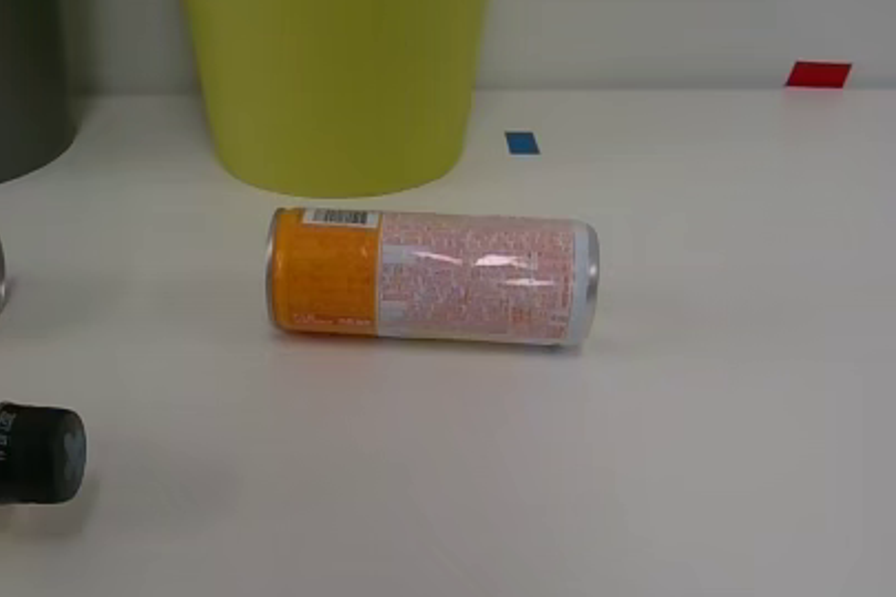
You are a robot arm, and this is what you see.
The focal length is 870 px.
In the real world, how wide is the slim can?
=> Approximately 5 centimetres
